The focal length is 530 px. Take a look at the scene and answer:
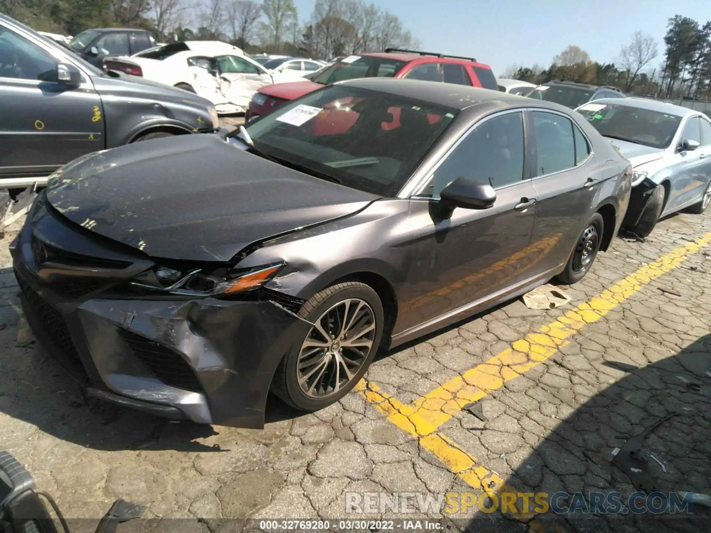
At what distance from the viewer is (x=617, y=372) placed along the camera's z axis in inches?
150

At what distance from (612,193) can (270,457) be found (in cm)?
393

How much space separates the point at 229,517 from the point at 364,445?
79 centimetres

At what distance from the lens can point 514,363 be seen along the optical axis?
3.78m

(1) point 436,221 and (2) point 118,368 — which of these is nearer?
(2) point 118,368

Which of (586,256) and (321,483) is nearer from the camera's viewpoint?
(321,483)

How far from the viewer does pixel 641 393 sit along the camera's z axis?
11.7 ft

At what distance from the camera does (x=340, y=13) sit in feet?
224

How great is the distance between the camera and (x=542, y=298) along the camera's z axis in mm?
4859

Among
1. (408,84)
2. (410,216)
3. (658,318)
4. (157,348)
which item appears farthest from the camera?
(658,318)

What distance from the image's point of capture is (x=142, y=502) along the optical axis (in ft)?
7.39

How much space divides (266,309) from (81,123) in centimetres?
367

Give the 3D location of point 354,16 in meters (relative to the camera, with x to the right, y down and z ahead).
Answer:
(-0.12, -32.64, 68.81)

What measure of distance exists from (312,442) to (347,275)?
0.88m

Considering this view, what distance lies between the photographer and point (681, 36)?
180 feet

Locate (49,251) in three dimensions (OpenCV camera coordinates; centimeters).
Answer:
(-142, -7, 244)

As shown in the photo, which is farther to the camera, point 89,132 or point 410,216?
point 89,132

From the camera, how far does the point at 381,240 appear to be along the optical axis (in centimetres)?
282

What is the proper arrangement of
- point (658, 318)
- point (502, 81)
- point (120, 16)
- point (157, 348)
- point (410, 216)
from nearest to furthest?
point (157, 348), point (410, 216), point (658, 318), point (502, 81), point (120, 16)

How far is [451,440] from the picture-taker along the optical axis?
2908mm

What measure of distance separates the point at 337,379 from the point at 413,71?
659cm

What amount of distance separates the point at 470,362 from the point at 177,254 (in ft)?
7.33

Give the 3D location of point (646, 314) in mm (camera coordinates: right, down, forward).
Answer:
(2681, 438, 4848)
